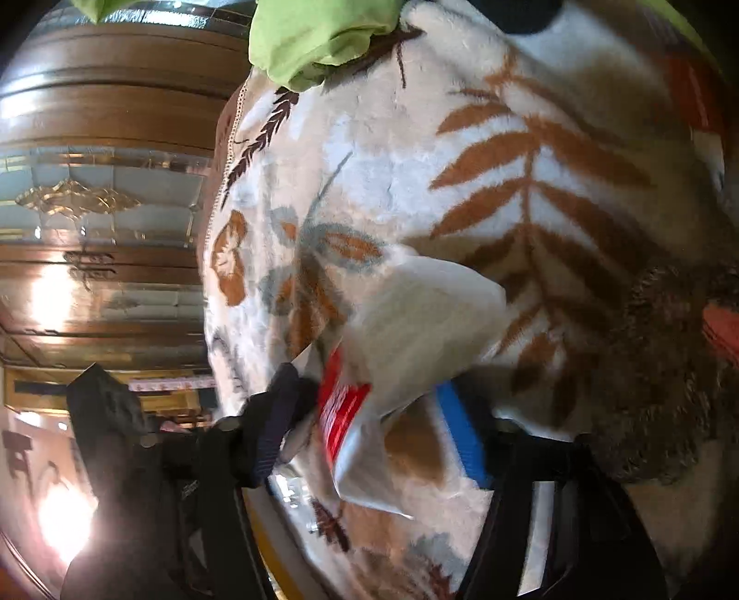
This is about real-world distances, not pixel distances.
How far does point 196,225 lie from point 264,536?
1145 millimetres

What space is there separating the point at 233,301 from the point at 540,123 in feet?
1.031

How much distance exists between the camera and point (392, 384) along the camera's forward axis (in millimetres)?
93

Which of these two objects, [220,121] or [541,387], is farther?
[220,121]

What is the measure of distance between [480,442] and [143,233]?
130.9 cm

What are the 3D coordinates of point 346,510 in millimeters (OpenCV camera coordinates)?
(-15, 150, 164)

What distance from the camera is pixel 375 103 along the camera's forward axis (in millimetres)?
138

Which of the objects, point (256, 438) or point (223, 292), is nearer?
point (256, 438)

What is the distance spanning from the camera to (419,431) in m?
0.123

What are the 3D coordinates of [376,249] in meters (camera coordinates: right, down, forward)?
(0.005, -0.027, 0.142)

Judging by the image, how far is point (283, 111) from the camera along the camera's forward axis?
0.776ft

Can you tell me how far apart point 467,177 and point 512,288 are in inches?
1.84

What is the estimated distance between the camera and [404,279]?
10.0 cm

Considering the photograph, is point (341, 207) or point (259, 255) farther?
point (259, 255)

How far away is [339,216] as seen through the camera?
163 millimetres

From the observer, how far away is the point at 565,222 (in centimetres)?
7.4

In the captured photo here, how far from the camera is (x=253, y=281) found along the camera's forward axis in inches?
9.93
